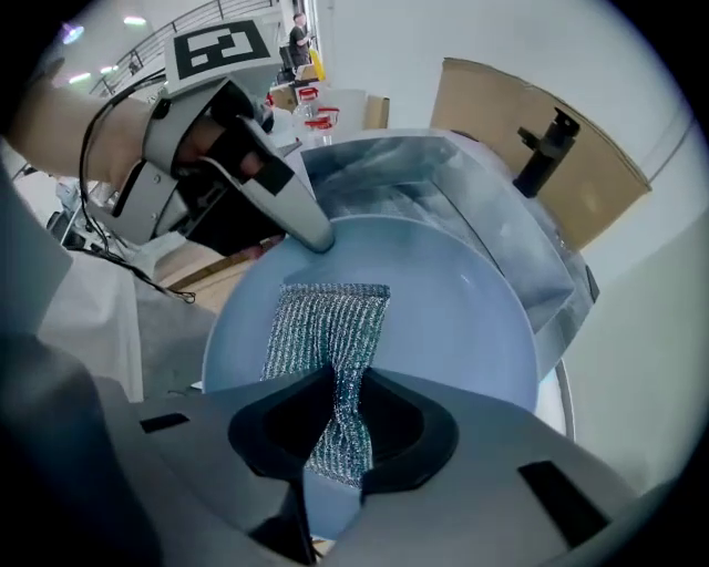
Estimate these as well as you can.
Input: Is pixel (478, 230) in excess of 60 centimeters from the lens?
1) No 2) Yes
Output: 1
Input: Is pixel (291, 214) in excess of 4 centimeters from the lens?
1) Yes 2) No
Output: 1
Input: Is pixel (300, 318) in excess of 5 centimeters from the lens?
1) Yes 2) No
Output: 1
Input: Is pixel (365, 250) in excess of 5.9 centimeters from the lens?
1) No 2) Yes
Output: 2
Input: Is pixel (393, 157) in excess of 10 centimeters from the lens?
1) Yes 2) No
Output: 1
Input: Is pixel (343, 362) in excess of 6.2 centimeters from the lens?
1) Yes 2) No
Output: 1
